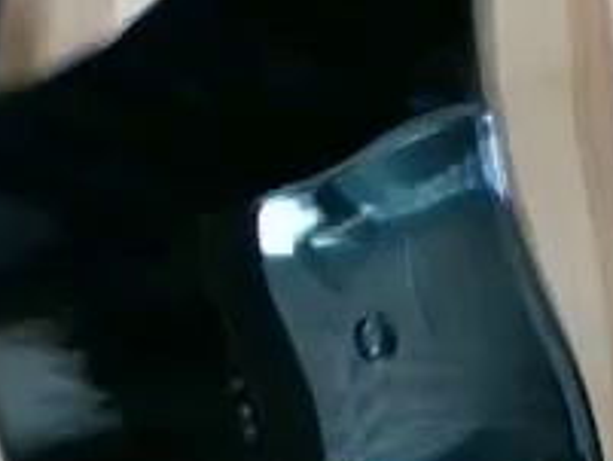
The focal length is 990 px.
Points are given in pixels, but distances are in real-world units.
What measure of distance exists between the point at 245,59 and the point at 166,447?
0.177 feet

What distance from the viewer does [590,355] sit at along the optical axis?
0.680 feet

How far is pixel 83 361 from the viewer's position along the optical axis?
14.5 cm

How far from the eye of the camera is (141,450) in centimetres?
14.2

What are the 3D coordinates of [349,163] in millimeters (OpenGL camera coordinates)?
(6, 9, -139)

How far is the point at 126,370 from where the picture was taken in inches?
5.71

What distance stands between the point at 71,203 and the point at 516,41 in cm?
12.7

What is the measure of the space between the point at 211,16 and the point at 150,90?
0.045 ft

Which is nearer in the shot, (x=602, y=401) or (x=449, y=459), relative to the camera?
(x=449, y=459)

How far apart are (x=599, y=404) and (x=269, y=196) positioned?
0.098 meters

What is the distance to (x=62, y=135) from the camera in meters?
0.145

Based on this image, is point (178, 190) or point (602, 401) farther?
point (602, 401)

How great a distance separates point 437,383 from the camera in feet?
0.426

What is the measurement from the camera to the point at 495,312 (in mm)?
127

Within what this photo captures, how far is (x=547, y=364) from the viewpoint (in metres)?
0.122

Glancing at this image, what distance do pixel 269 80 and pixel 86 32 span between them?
0.537 feet

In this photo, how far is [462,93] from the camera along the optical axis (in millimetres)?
131

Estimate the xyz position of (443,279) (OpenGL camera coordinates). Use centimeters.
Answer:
(1.8, -0.6, -13.1)

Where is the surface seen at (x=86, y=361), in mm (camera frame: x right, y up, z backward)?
(-29, -19, -145)

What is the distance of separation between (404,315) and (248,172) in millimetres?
30
